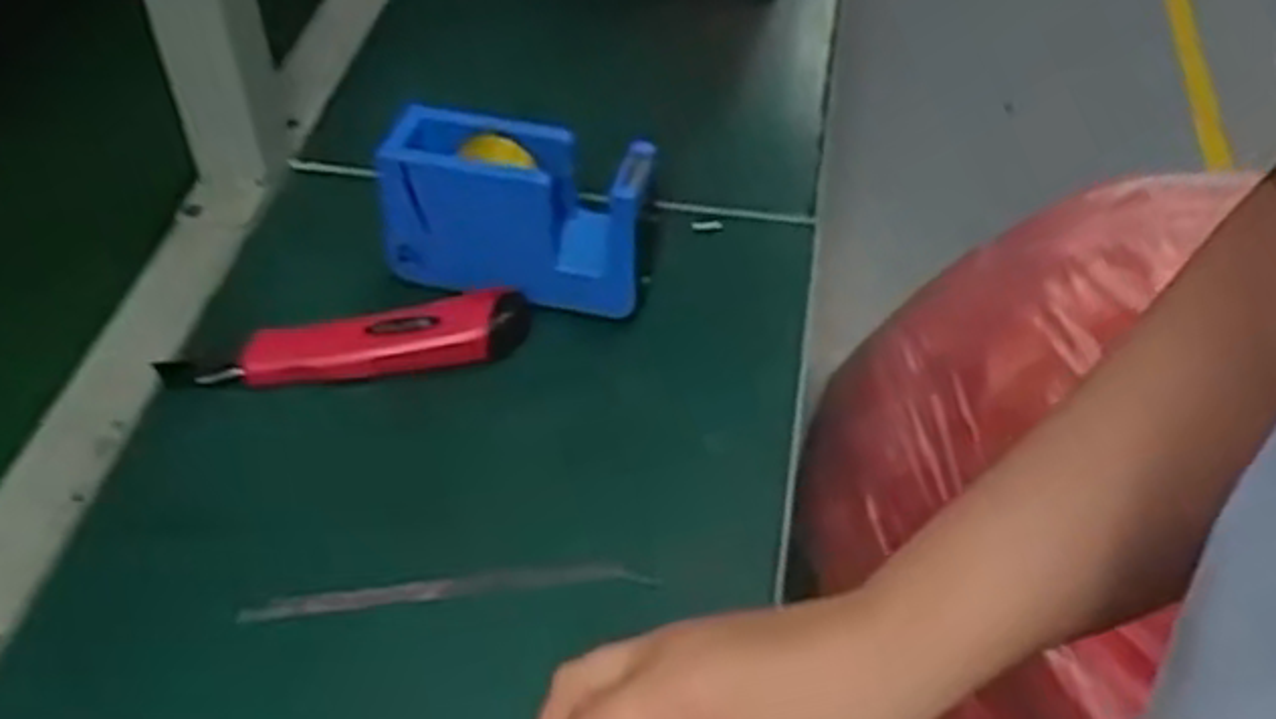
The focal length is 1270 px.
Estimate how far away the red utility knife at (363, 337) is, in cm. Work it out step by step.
Opposite edges: (165, 384), (530, 317)
Actual size across the view ≈ 18.1 cm
Apparent size = √((530 − 165)² + (384 − 317)²) = 371 px
Depth = focal length × actual size ÷ apparent size = 1270 × 18.1 ÷ 371 = 62.0 cm
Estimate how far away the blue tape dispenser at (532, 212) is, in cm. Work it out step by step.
Opposite edges: (376, 183), (640, 228)
Actual size across the view ≈ 13.4 cm
Apparent size = √((640 − 376)² + (228 − 183)²) = 268 px
Depth = focal length × actual size ÷ apparent size = 1270 × 13.4 ÷ 268 = 63.5 cm
